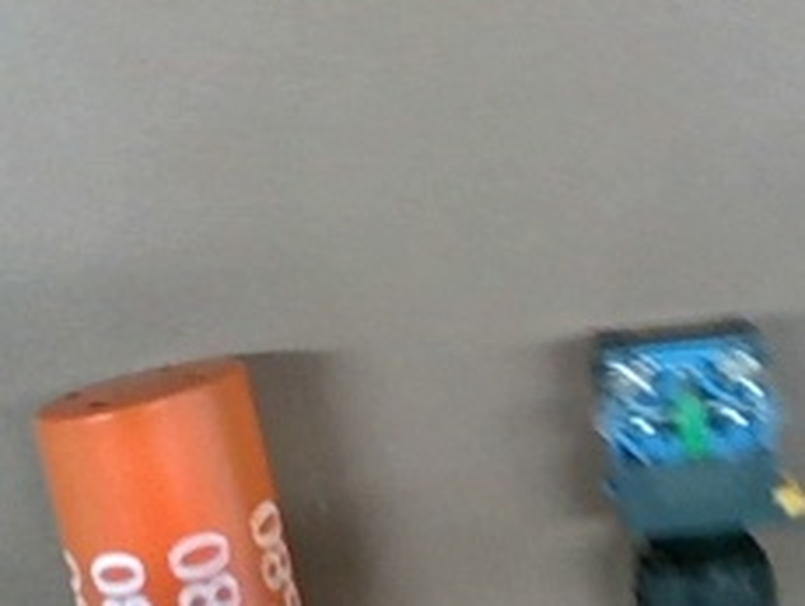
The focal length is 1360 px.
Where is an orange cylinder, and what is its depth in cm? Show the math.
Pixel: (155, 460)
Edges: (79, 605), (287, 556)
Span in the image = √((287 - 79)² + (605 - 556)²) = 214 px
Real span ≈ 4.2 cm
Distance from the camera = focal length · real span / span in the image = 1360 · 4.2 / 214 = 26.7 cm
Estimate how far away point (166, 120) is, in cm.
30.2
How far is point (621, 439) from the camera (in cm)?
27.2
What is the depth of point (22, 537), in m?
0.309
